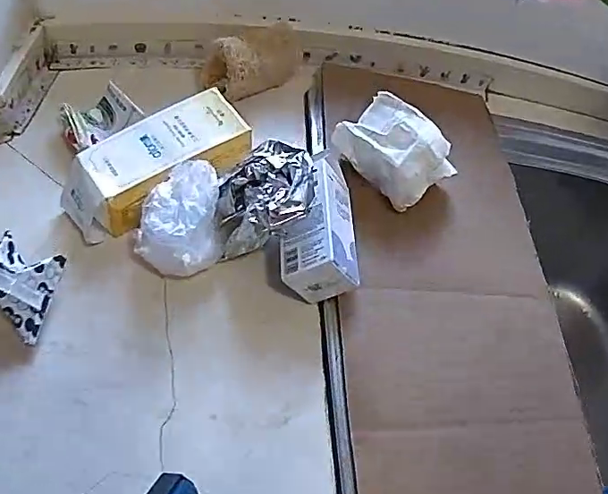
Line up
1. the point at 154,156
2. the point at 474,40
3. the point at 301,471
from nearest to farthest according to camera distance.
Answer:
the point at 301,471 → the point at 154,156 → the point at 474,40

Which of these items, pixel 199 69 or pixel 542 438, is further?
pixel 199 69

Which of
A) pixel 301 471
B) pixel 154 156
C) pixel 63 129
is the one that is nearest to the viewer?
pixel 301 471

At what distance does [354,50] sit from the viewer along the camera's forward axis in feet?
1.617

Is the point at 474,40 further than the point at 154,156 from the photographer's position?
Yes

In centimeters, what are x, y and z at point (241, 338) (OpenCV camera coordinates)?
(-3.7, 5.3, 32.5)

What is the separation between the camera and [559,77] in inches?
20.33

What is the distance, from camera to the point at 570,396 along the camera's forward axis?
323mm

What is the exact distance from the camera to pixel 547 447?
29.8cm

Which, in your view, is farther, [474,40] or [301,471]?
[474,40]

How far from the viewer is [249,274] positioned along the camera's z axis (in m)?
0.353

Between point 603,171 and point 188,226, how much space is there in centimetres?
43.0

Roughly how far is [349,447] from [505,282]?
0.555 ft

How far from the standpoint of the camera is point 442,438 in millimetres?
294

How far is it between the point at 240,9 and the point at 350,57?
112 mm

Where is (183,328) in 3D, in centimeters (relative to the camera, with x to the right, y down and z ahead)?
(-7.2, 4.7, 32.3)

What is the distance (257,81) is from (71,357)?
0.259 m

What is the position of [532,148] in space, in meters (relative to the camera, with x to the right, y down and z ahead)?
(0.217, -0.102, 0.501)

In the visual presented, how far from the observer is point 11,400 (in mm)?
279

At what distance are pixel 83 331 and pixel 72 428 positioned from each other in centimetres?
6.0

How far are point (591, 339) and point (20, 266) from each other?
60.5cm

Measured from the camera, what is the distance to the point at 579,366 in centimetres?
57.6

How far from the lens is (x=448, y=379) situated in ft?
1.044
